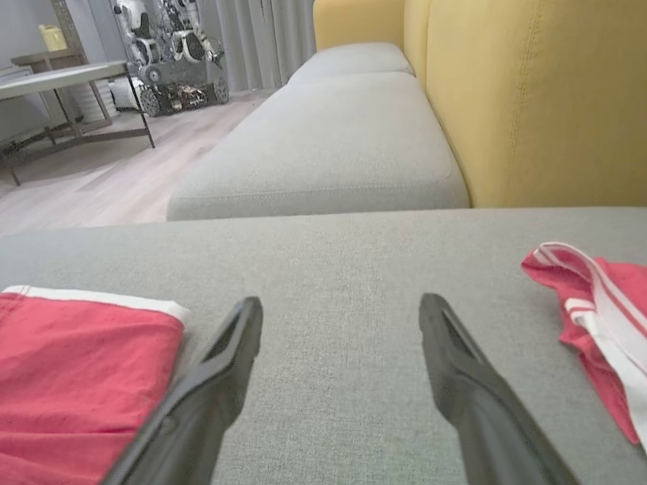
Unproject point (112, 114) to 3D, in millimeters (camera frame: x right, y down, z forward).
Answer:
(-1708, -1035, 3291)

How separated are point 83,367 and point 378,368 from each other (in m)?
0.198

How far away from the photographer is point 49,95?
8.737 feet

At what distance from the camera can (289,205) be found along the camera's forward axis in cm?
69.2

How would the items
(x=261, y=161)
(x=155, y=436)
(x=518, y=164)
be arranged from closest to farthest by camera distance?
(x=155, y=436)
(x=518, y=164)
(x=261, y=161)

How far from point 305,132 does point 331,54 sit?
66.22 inches

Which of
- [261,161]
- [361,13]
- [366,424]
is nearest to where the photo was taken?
[366,424]

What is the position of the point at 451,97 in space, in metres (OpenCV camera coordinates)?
(0.290, -0.326, 0.902)

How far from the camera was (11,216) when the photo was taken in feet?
5.562

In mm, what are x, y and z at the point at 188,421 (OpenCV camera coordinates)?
(-24, 32, 68)

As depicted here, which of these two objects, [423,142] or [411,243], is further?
[423,142]

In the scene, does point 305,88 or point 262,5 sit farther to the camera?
point 262,5

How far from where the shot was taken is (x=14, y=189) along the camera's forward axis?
6.633 ft

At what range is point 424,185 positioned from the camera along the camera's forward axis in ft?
2.203

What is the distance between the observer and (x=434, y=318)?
0.097 meters

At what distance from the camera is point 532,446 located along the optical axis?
62 mm

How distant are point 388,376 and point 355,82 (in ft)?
4.087

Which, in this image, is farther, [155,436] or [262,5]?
[262,5]

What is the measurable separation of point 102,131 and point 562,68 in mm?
3240

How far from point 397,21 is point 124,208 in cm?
206.0

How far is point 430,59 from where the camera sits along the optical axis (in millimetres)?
1352

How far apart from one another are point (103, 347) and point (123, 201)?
1.612 m

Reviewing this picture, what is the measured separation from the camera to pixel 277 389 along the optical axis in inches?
10.27
